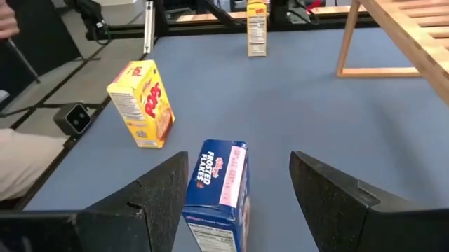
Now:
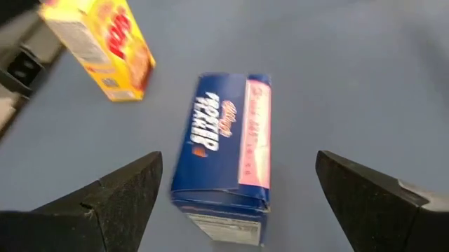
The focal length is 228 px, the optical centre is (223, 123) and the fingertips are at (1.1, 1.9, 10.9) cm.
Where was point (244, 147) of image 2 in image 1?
[224, 184]
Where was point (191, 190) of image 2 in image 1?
[193, 206]
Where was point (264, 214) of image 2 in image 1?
[232, 222]
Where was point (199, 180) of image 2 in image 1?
[198, 200]
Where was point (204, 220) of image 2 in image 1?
[199, 230]
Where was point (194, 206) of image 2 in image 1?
[193, 216]
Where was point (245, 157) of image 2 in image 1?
[224, 189]
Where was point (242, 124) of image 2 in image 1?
[226, 171]
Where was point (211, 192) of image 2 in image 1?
[203, 208]
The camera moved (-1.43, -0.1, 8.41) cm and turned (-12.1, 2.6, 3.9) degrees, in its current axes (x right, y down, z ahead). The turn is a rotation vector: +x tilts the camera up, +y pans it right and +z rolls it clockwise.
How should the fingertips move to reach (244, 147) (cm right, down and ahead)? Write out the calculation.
Same point in image 1: (224, 184)
Lens distortion: small
With the camera's turn undone = (224, 184) rotated by (12.1, -2.6, -3.9) degrees = (216, 135)
Disparity in x = 216 - 244 = -28 px
Pixels from centre = 216 - 223 = -7 px
Depth = (focal length × move right - pixels from centre × move ahead) / disparity = (228 × (-1.43) - (-7) × 8.41) / (-28) = (-326.04 - (-58.87)) / (-28) = -267.17 / (-28) = 9.5 cm
Right of the camera = (x - centre x) × depth / focal length = (244 - 223) × 9.5 / 228 = 0.9 cm
Down from the camera = (y - centre y) × depth / focal length = (147 - 123) × 9.5 / 228 = 1.0 cm
Offset = (right, down, depth) - fingertips = (0.9, 1.0, 9.5) - (1.1, 1.9, 10.9) = (-0.2, -0.9, -1.4) cm
Between the fingers? maybe
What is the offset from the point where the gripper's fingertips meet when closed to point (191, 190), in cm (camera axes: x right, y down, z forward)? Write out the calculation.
Same point in image 1: (193, 206)
Lens distortion: small
With the camera's turn undone = (193, 206) rotated by (12.1, -2.6, -3.9) degrees = (188, 157)
Disparity in y = 157 - 190 = -33 px
Pixels from centre = 157 - 123 = 34 px
Depth = (focal length × move down - pixels from centre × move ahead) / disparity = (228 × (-0.1) - 34 × 8.41) / (-33) = (-22.8 - 285.94) / (-33) = -308.74 / (-33) = 9.4 cm
Right of the camera = (x - centre x) × depth / focal length = (191 - 223) × 9.4 / 228 = -1.3 cm
Down from the camera = (y - centre y) × depth / focal length = (190 - 123) × 9.4 / 228 = 2.8 cm
Offset = (right, down, depth) - fingertips = (-1.3, 2.8, 9.4) - (1.1, 1.9, 10.9) = (-2.4, 0.9, -1.5) cm
Between the fingers? maybe
